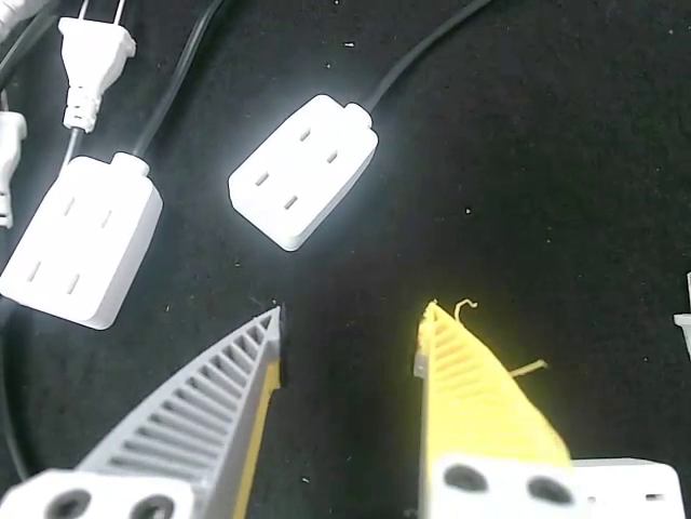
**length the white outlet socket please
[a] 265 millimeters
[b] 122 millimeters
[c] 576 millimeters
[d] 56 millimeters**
d

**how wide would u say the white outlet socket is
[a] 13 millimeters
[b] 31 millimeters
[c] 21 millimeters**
b

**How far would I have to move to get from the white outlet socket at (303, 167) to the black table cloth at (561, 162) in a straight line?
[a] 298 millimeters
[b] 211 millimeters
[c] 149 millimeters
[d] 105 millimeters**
d

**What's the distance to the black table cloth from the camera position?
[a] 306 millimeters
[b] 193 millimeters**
b

